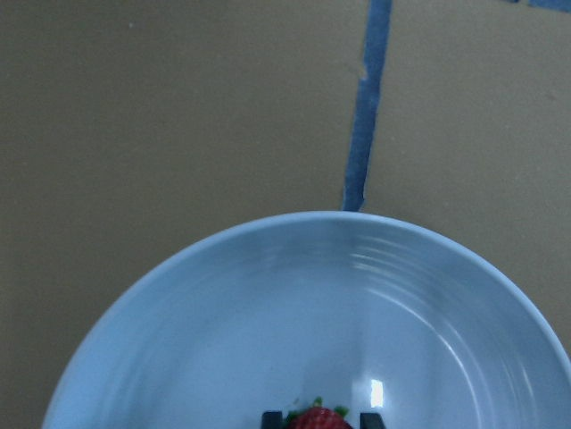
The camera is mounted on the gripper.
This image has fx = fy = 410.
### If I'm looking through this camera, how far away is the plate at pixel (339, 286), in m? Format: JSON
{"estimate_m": 0.166}

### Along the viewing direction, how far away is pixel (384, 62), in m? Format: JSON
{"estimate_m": 0.170}

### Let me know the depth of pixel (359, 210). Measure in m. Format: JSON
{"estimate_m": 0.170}

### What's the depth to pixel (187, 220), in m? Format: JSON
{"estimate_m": 0.165}

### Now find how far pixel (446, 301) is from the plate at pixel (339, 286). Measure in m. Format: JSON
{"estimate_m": 0.043}

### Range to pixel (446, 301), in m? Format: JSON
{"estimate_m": 0.165}

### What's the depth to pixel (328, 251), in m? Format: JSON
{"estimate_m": 0.159}

